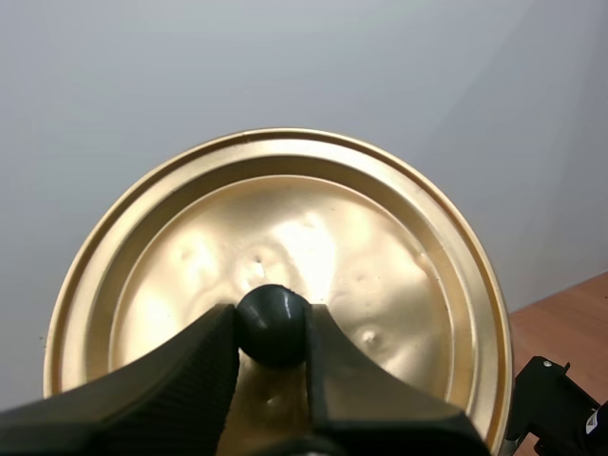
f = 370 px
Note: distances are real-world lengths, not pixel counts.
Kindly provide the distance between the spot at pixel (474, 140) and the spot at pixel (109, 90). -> About 45.8 cm.
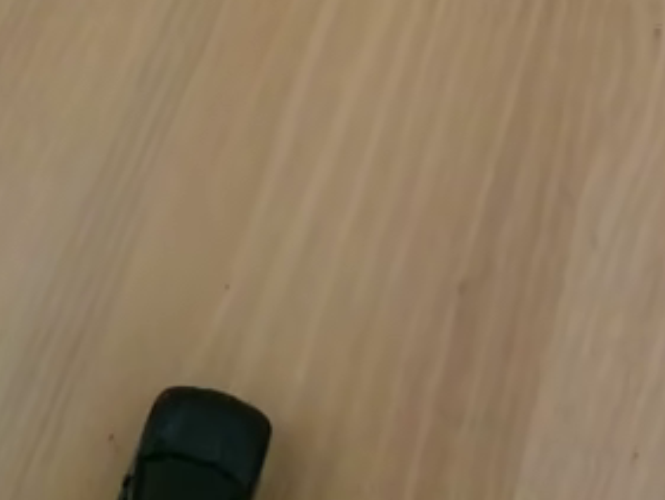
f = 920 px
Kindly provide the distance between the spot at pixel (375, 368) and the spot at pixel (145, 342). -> About 5.5 cm.
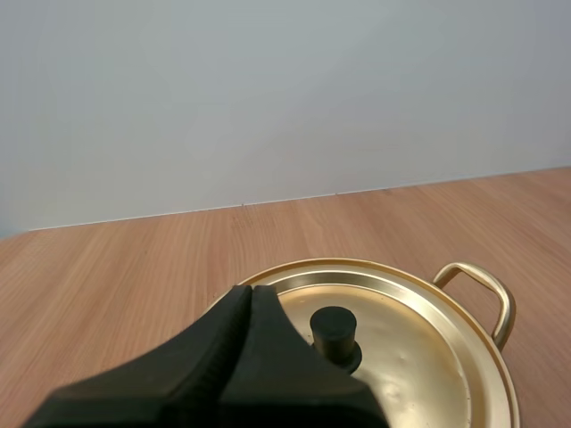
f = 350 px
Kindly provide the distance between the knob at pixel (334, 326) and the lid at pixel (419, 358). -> About 5.8 cm.
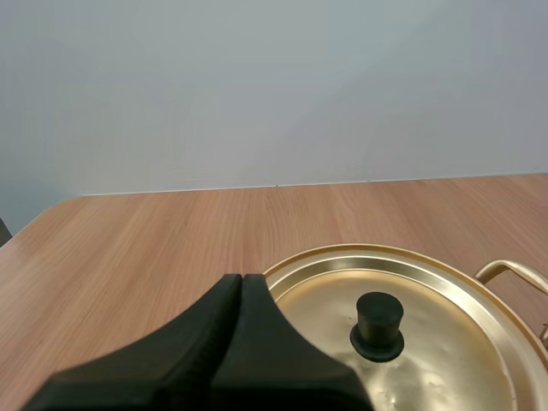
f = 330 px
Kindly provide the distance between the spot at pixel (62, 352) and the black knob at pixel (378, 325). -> About 25.5 cm.
